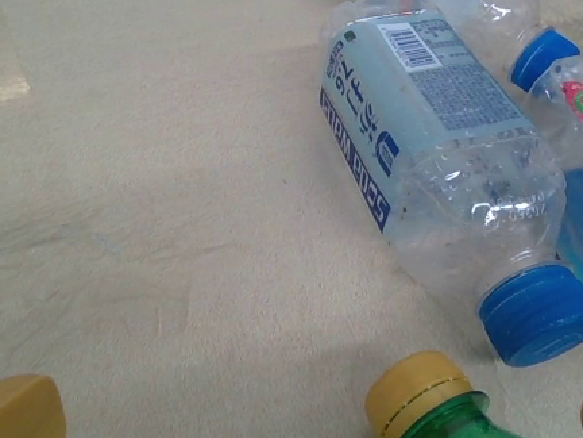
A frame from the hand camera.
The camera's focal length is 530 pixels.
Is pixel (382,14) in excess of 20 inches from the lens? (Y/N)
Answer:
N
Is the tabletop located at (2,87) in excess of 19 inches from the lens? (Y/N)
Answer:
N
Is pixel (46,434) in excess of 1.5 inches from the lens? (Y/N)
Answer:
Y
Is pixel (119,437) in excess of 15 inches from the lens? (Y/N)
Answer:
N
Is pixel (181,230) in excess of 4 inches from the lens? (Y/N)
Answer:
Y
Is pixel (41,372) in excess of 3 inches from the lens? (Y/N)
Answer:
Y
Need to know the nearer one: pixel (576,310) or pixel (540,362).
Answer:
pixel (576,310)
